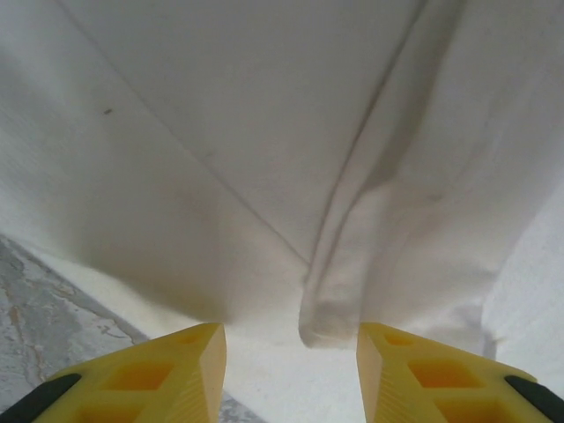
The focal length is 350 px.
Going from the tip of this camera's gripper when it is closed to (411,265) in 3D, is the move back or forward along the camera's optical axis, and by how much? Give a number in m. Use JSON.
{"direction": "forward", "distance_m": 0.026}

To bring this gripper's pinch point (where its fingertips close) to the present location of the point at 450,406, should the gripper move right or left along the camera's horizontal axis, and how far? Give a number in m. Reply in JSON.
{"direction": "right", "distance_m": 0.026}

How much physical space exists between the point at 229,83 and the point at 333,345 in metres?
0.111

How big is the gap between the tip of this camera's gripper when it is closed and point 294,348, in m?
0.051

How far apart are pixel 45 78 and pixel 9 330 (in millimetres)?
83

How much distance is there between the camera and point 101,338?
115mm

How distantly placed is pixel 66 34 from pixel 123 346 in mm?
100

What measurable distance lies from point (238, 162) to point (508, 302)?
135 mm

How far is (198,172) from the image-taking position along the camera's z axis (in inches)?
3.24

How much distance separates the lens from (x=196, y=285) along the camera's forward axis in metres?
0.106

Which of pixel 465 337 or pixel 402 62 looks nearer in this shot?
pixel 402 62

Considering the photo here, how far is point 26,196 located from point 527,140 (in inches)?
5.03

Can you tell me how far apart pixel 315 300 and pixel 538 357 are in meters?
0.158

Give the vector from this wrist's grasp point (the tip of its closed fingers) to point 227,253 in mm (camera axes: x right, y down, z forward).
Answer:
(-18, -23, 7)

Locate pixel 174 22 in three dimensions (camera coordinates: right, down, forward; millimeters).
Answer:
(-20, -34, 62)

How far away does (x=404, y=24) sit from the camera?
0.228 ft

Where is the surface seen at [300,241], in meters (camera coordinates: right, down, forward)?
(0.004, 0.009, 0.102)

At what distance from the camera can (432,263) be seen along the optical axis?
0.393ft

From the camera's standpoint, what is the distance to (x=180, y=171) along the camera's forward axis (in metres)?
0.081

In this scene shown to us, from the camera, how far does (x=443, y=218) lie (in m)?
0.107

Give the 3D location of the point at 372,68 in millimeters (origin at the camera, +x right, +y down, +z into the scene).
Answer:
(18, -31, 74)

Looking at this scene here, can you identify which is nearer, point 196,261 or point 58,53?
point 58,53

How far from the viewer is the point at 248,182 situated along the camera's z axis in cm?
8.6

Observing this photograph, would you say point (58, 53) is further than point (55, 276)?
No

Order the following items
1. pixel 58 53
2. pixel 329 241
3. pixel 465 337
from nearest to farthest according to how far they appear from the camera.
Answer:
pixel 58 53 → pixel 329 241 → pixel 465 337

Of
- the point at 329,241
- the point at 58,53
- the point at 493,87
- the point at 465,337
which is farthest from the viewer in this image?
the point at 465,337

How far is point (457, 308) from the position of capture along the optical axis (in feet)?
0.458
